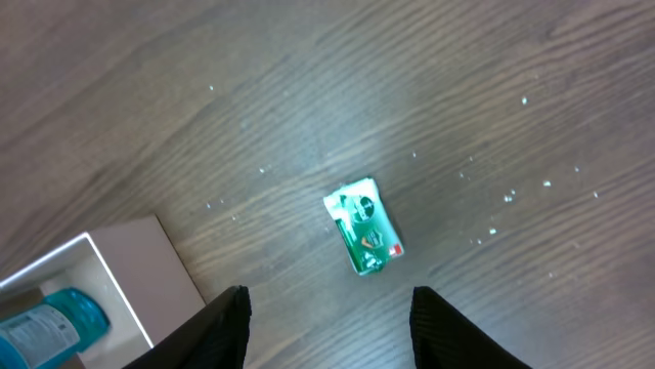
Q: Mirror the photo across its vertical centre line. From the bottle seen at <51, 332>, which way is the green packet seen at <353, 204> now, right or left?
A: left
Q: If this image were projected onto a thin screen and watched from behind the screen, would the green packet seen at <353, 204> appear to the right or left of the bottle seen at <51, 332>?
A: left
